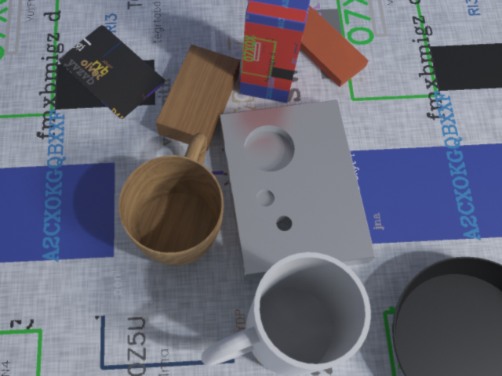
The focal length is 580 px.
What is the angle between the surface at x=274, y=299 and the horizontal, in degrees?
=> 0°
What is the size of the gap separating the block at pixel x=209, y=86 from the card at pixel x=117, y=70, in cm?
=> 1.4 cm
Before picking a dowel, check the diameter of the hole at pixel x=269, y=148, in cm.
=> 4.1 cm
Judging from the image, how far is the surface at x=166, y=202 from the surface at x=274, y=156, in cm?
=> 9.7 cm
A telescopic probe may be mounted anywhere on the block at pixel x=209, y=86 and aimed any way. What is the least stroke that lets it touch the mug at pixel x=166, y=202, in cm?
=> 0.8 cm
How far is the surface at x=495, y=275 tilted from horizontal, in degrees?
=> 71°
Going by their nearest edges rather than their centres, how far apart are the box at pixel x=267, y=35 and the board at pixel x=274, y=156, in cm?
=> 1.2 cm
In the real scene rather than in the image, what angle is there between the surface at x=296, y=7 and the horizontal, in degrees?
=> 0°
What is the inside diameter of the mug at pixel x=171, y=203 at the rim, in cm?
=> 7.1 cm
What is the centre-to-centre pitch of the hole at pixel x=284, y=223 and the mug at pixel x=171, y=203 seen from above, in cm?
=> 8.4 cm
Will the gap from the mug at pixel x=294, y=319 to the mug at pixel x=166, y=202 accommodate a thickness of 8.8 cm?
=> no
